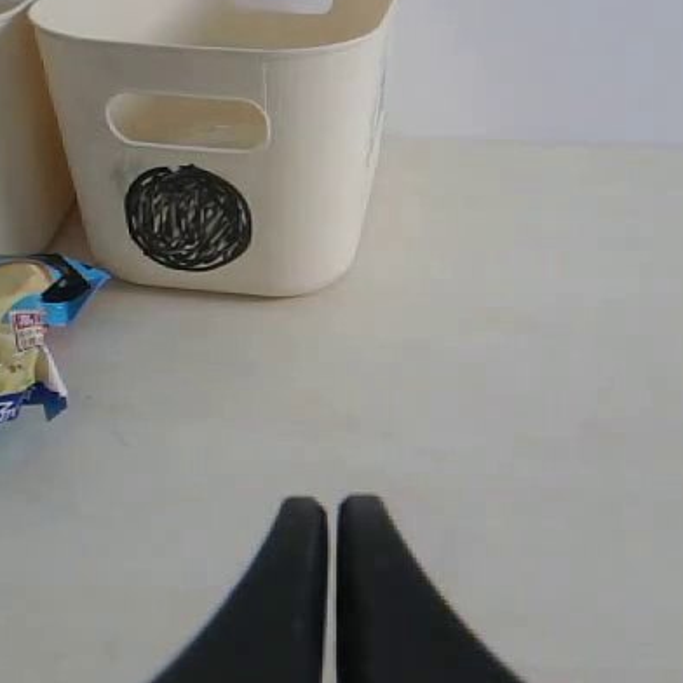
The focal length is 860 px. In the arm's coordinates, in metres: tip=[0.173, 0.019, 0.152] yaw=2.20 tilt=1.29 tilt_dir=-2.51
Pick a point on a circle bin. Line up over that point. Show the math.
Circle bin: at (297, 138)
Going straight down, the gripper lands: below the image
Offset right in the image ~ -0.019 m
Offset up in the image ~ 0.307 m
Image right, in the arm's axes = (cos(yaw), sin(yaw)) = (cos(2.20), sin(2.20)) = (-0.589, 0.808)
Image up, in the arm's axes = (-sin(yaw), cos(yaw)) = (-0.808, -0.589)
Move = offset right * image right + offset up * image up = -0.019 * (-0.589, 0.808) + 0.307 * (-0.808, -0.589) = (-0.237, -0.196) m
Goal = tip + move = (0.173, 0.019) + (-0.237, -0.196) = (-0.064, -0.177) m
Length of the move = sqrt((-0.237)**2 + (-0.196)**2) = 0.308 m
Lined up before moving (within 0.02 m)? 0.308 >= 0.02, so no
